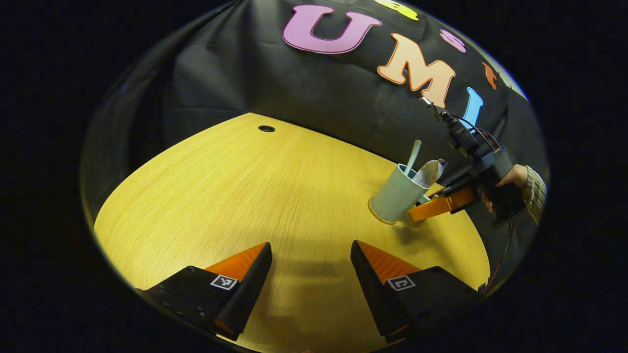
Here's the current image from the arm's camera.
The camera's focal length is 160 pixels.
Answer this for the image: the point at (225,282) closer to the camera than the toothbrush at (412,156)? yes
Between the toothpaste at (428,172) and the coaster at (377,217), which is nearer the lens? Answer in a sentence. In this photo, of the coaster at (377,217) and the toothpaste at (428,172), the one closer to the camera is the toothpaste.
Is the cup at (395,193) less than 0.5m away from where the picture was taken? yes
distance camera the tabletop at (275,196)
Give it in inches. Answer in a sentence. The distance between the lens and the tabletop at (275,196) is 9.5in.
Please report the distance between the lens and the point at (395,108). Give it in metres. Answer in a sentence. The point at (395,108) is at a depth of 0.470m.
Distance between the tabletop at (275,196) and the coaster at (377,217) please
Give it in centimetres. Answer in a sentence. The distance separating the tabletop at (275,196) and the coaster at (377,217) is roughly 19.9cm.
